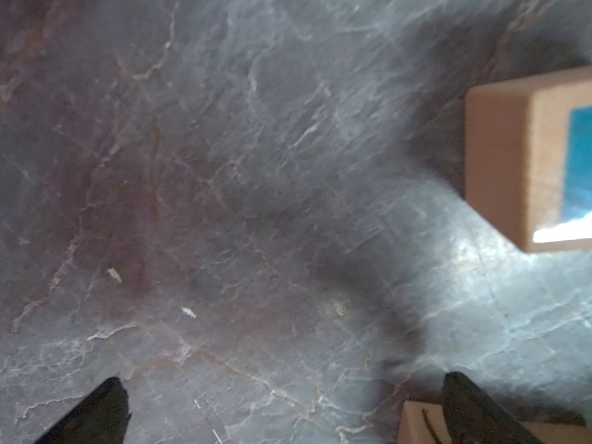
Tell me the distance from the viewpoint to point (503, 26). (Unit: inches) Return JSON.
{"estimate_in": 3.0}
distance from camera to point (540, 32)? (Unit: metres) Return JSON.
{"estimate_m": 0.075}
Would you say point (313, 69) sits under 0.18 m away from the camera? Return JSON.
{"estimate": true}
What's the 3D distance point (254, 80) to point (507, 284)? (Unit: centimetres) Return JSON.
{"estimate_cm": 9.2}
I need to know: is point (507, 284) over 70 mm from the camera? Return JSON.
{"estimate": true}
